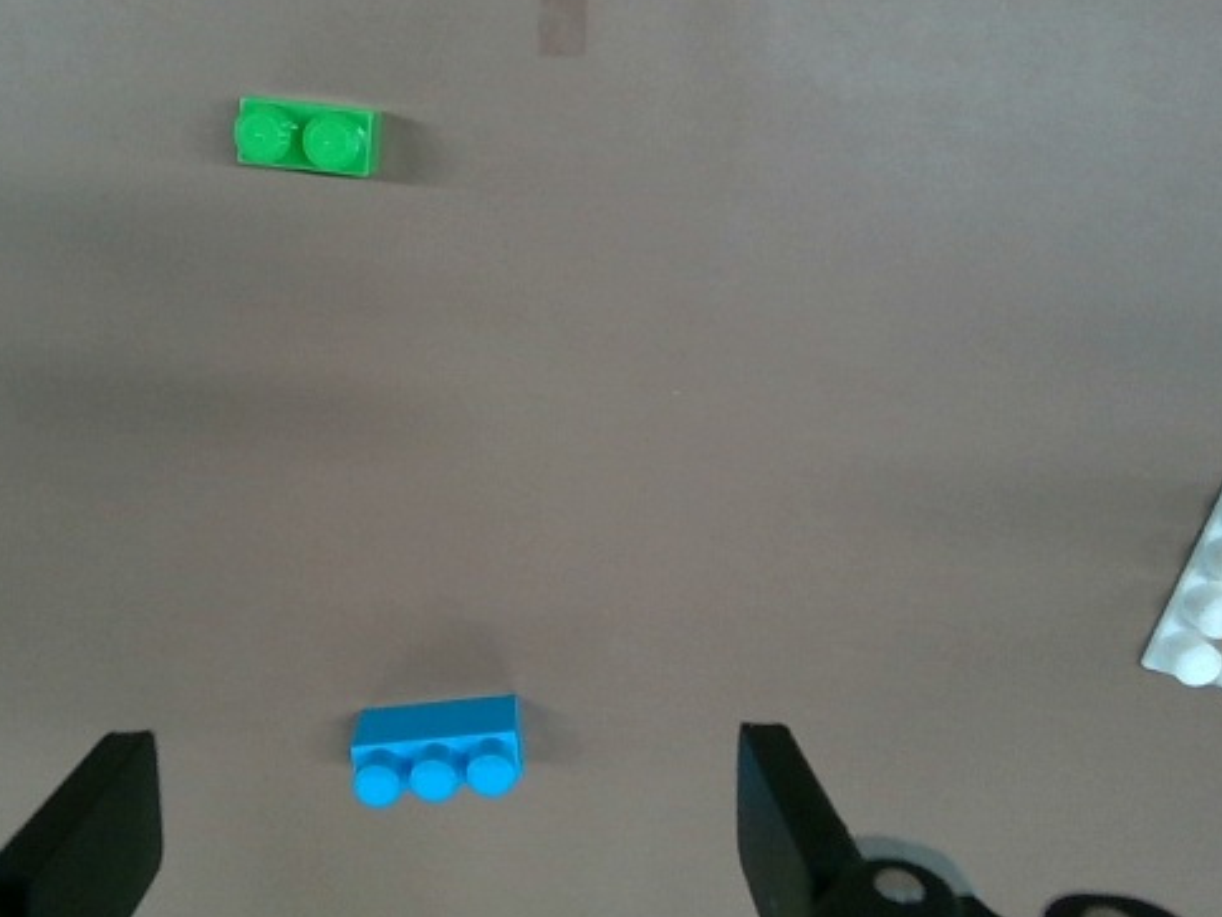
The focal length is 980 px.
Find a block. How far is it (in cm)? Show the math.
Pixel: (433, 749)
Edges: (351, 760), (522, 743)
Apparent size = √((522 − 351)² + (760 − 743)²) = 172 px
Actual size ≈ 9.7 cm
Distance = focal length × actual size / apparent size = 980 × 9.7 / 172 = 55.3 cm
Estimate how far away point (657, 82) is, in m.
0.494
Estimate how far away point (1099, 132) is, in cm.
50.0
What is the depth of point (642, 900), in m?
0.623
